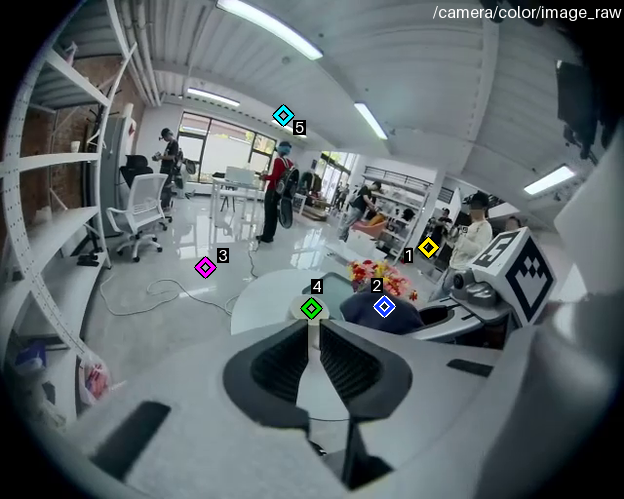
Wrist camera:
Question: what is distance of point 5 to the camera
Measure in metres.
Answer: 3.04 m.

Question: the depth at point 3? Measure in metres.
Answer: 1.31 m.

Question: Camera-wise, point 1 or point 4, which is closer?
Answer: Point 4.

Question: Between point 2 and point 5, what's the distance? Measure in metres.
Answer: 4.65 m.

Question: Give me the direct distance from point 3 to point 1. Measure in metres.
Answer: 5.00 m.

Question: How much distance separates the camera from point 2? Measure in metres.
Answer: 0.14 m.

